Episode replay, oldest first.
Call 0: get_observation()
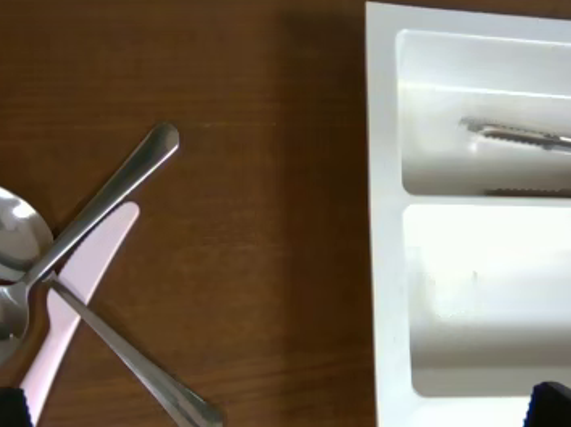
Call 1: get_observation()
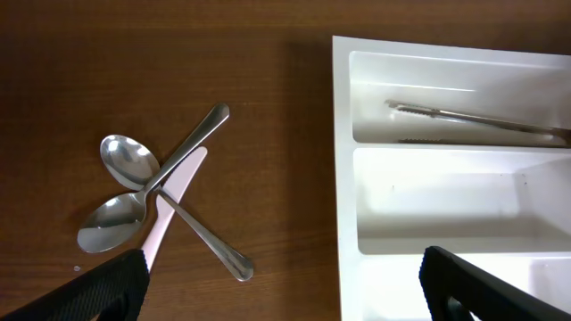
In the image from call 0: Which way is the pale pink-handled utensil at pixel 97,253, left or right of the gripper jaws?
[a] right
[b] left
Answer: [b]
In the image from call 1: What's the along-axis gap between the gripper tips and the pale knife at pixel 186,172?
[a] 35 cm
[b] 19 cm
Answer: [b]
